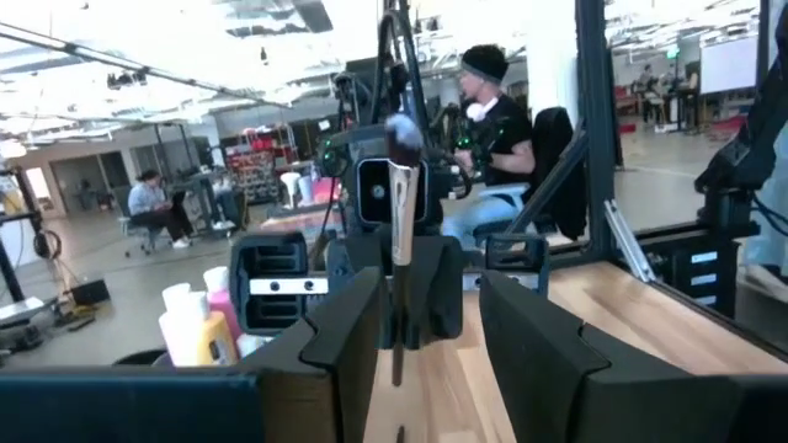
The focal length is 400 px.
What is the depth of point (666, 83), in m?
4.51
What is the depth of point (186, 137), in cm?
488.5
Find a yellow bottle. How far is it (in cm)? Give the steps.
Position in the image: (195, 330)
Edges: (164, 336), (225, 318)
Apparent size = √((225 - 164)² + (336 - 318)²) = 64 px
Physical size ≈ 6.4 cm
Distance from the camera = focal length × physical size / apparent size = 400 × 6.4 / 64 = 40.0 cm
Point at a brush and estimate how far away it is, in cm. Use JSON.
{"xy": [403, 134], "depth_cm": 10.5}
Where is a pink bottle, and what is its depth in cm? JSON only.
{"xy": [217, 276], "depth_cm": 46.8}
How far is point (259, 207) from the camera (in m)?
5.20
